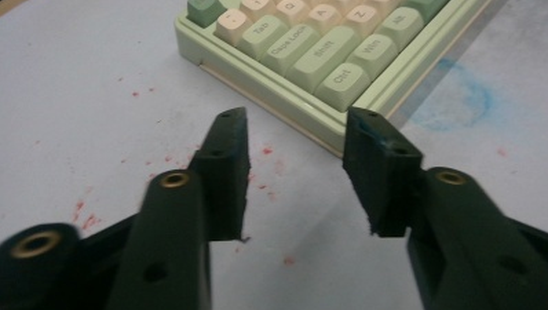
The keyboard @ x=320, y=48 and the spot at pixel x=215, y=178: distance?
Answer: 9.9 centimetres
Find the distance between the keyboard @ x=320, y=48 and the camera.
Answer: 14.9 centimetres
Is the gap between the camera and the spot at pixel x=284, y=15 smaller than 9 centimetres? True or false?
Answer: false
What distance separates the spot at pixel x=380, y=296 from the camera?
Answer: 11.7 centimetres
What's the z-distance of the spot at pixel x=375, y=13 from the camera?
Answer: 15.4 centimetres
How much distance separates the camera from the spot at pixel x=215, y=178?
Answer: 8.0 centimetres
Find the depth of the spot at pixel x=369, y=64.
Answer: 14.0 centimetres
